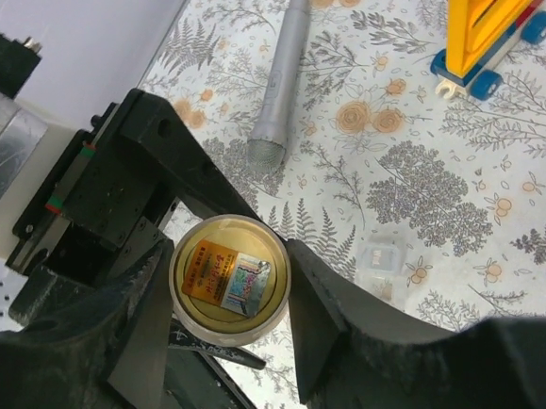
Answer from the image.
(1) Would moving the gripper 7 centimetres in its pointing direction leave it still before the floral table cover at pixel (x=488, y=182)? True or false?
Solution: true
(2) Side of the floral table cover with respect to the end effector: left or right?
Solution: right
